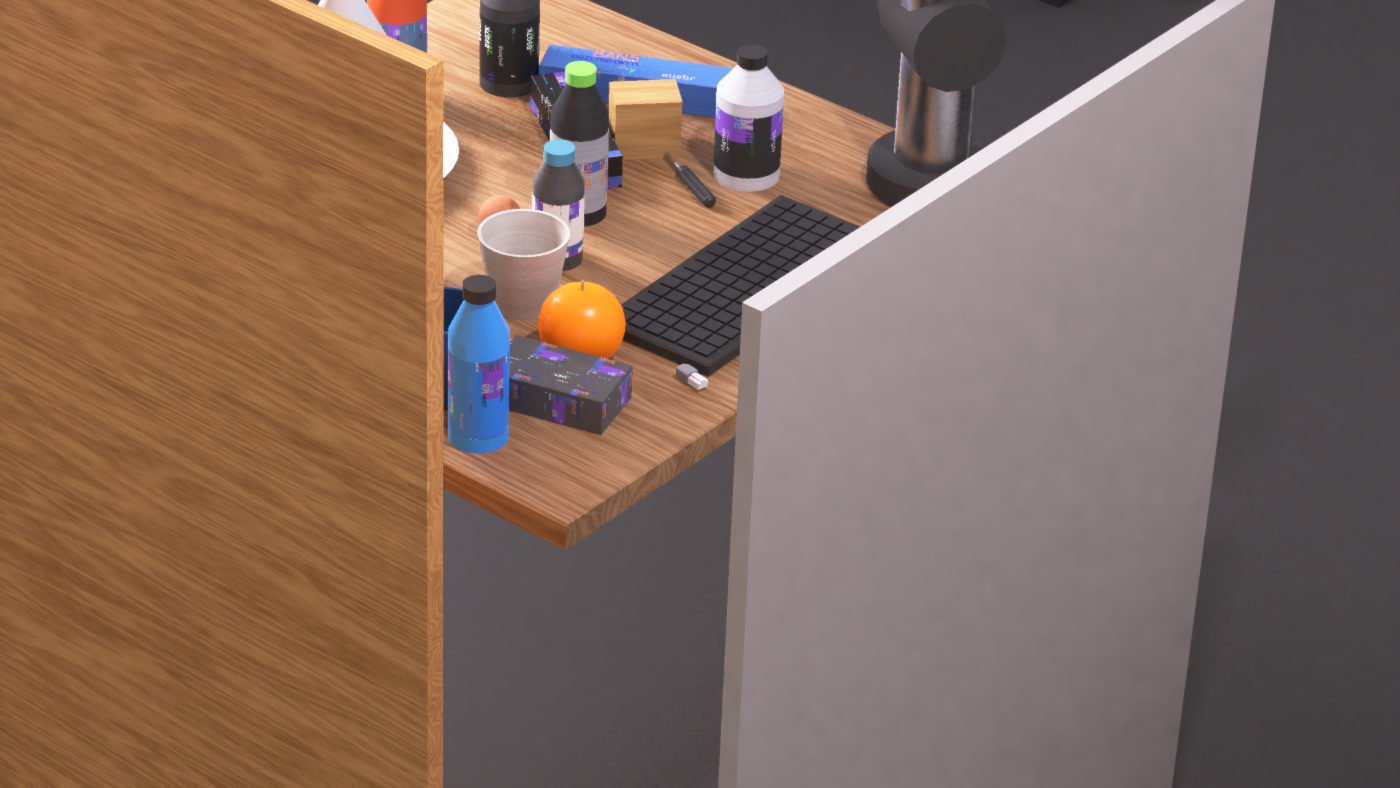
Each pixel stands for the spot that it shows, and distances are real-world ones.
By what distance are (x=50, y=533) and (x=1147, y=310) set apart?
1.054 meters

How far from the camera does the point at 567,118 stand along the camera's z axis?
3.848 meters

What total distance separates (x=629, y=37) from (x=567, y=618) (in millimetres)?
752

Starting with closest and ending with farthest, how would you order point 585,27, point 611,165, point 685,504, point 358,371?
point 358,371 → point 611,165 → point 585,27 → point 685,504

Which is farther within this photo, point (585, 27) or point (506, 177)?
point (585, 27)

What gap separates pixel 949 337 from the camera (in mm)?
3470

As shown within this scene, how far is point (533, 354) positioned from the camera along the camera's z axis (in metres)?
3.646

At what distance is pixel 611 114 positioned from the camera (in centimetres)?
402.4

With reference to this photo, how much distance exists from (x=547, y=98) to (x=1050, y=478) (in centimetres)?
69.3

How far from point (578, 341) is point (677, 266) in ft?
0.691

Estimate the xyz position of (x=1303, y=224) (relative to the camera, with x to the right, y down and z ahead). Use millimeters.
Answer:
(830, -233, 5435)

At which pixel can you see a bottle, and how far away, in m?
(478, 370), 3.524 m

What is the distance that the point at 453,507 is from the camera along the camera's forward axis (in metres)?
4.800

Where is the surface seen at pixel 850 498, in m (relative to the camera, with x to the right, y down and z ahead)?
(0.131, 0.091, 3.437)

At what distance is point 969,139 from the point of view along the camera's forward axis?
13.013 feet

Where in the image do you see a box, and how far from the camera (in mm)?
(566,385), 3605 mm

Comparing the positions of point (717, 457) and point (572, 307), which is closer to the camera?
point (572, 307)

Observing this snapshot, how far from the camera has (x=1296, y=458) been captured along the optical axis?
4.955 metres

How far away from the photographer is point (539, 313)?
12.343 ft
